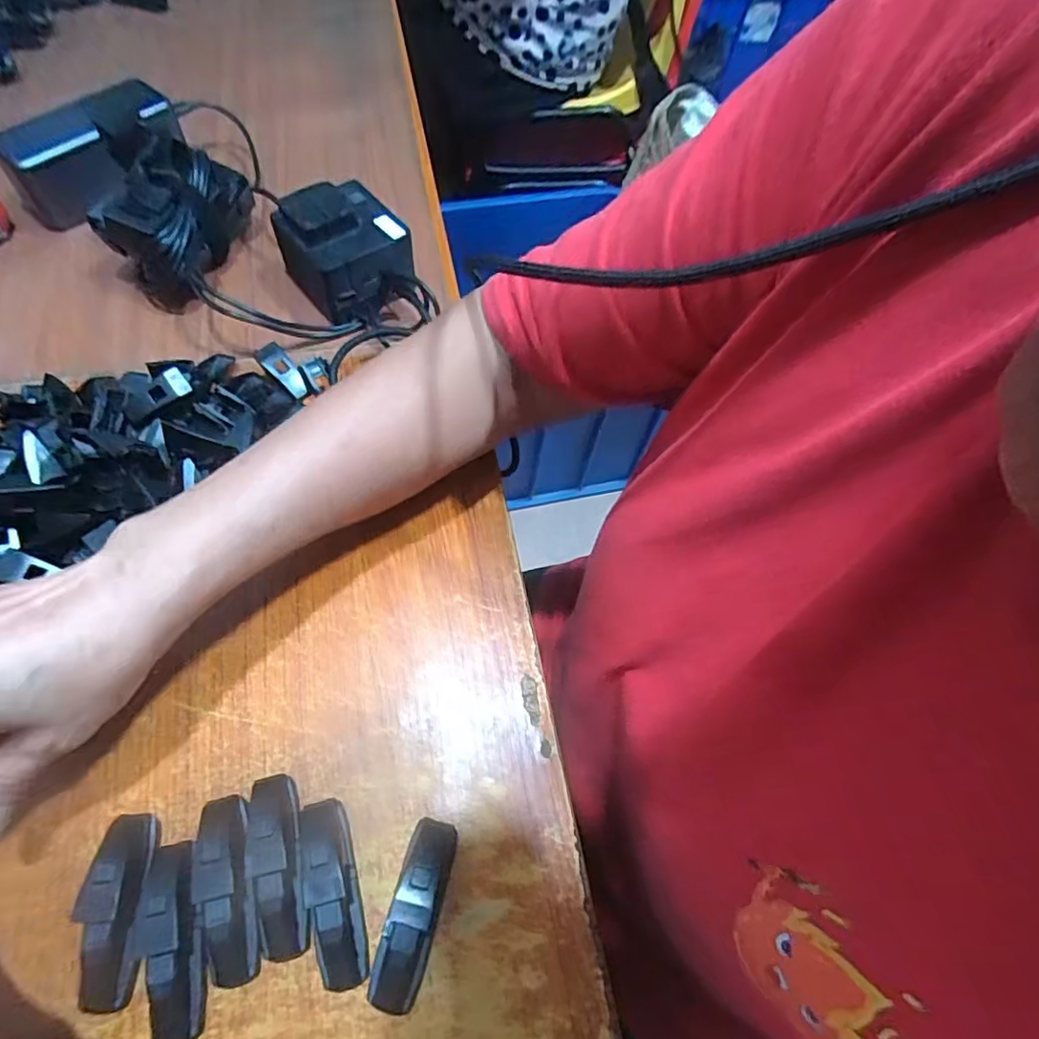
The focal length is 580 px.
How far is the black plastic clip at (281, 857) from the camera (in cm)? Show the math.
Edge pixels: (269, 777), (282, 962)
Real size ≈ 8.3 cm
Apparent size = √((282 − 269)² + (962 − 777)²) = 185 px
Distance from the camera = focal length × real size / apparent size = 580 × 8.3 / 185 = 26.0 cm
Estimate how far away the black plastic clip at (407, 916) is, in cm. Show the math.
Edge pixels: (440, 820), (387, 1015)
Real size ≈ 8.8 cm
Apparent size = √((440 − 387)² + (1015 − 820)²) = 202 px
Distance from the camera = focal length × real size / apparent size = 580 × 8.8 / 202 = 25.3 cm
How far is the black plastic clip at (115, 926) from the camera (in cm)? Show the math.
Edge pixels: (127, 815), (92, 1015)
Real size ≈ 8.8 cm
Apparent size = √((127 − 92)² + (1015 − 815)²) = 203 px
Distance from the camera = focal length × real size / apparent size = 580 × 8.8 / 203 = 25.1 cm
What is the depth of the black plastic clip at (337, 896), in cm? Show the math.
Edge pixels: (316, 802), (347, 991)
Real size ≈ 8.5 cm
Apparent size = √((347 − 316)² + (991 − 802)²) = 192 px
Distance from the camera = focal length × real size / apparent size = 580 × 8.5 / 192 = 25.7 cm
